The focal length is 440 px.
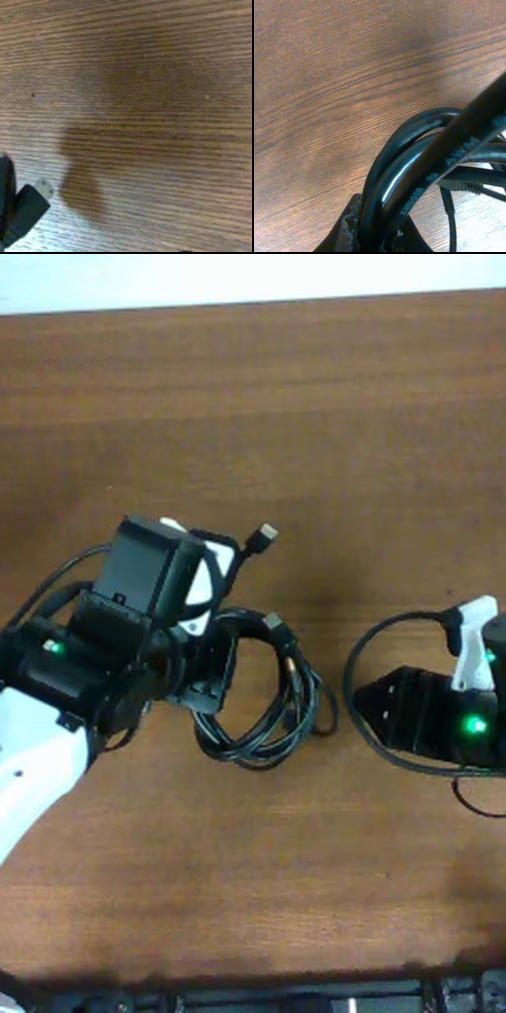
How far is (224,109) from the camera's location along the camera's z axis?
169 mm

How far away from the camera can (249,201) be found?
16.5 centimetres

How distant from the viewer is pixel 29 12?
214 mm

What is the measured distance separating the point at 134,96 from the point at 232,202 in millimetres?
56

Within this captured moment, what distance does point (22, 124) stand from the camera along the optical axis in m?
0.218

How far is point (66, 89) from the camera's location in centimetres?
20.4

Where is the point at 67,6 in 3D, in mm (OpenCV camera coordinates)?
(-27, -56, 201)

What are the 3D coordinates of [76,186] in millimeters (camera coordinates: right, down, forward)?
(-24, 28, 203)

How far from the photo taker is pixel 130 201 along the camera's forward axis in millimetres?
189

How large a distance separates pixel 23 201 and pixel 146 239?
57 mm

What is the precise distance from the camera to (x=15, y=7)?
0.217 metres

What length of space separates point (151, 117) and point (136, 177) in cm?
2.6

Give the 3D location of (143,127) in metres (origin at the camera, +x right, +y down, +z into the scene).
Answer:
(0.006, 0.001, 0.185)

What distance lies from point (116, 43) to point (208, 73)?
0.138ft

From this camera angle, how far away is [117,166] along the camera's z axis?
0.628 feet

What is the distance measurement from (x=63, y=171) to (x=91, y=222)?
0.088ft

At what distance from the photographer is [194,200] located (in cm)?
17.5

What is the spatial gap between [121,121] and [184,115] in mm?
27
